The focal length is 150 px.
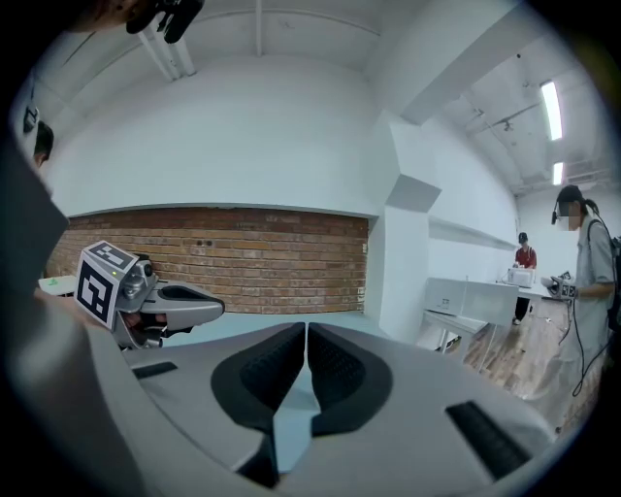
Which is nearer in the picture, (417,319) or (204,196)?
(204,196)

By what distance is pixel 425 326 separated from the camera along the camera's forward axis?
38.50 inches

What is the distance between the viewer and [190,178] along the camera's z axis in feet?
2.15

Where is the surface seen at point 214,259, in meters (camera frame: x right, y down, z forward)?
(-0.583, 0.075, 0.806)

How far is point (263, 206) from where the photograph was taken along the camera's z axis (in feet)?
2.50

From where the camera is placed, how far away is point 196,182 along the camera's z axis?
26.05 inches

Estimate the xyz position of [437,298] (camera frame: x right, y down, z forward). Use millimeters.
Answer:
(869, 349, 784)

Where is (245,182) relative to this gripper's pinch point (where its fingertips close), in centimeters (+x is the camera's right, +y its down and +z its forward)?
(-33.7, -40.7, 60.8)

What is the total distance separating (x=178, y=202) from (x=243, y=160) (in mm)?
443

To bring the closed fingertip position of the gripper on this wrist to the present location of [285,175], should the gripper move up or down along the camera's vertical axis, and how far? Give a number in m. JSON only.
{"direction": "up", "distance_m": 0.452}

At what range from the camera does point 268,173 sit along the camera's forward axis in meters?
0.74

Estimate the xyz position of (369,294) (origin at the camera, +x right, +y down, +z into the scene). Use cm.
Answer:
(40.1, 31.9, 92.6)

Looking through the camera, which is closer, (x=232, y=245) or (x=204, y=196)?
(x=204, y=196)

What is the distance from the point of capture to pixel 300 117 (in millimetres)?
767

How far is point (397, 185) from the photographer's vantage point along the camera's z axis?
712 millimetres

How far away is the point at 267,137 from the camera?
28.82 inches

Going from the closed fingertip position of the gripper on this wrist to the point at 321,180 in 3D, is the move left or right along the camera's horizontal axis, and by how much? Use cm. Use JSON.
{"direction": "right", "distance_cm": 7.4}

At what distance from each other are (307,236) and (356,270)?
1.344 feet

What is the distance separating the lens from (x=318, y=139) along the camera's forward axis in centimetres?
78.9

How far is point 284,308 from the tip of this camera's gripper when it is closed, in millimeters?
853

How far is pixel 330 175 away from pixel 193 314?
2.861 feet

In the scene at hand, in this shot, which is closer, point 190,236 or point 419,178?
point 419,178

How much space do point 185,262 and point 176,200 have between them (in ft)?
1.27

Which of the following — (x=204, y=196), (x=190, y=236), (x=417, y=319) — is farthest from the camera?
(x=417, y=319)

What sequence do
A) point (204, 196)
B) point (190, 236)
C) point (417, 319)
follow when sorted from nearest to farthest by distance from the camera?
1. point (204, 196)
2. point (190, 236)
3. point (417, 319)

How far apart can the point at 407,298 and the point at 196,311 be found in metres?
1.06

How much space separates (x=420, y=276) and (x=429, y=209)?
18.57 inches
